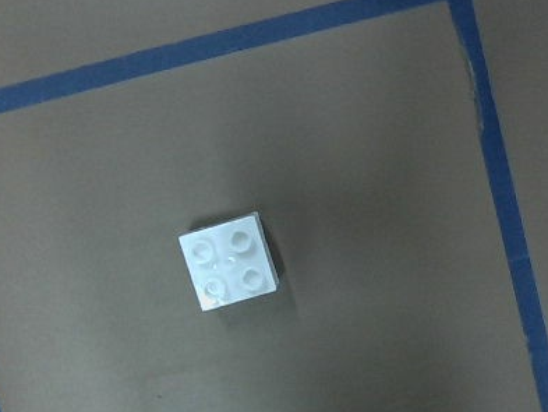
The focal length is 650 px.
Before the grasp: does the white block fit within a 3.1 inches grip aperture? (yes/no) Yes.
